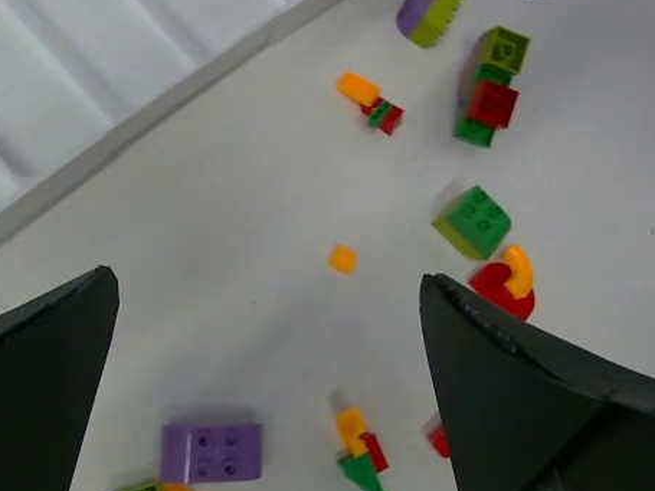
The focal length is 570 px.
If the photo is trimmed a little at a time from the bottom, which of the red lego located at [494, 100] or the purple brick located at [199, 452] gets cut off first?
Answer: The purple brick
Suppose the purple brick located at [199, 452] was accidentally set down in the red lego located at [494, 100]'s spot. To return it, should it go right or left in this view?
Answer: Left
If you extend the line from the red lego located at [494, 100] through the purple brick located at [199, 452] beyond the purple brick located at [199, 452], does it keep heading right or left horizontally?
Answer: Left
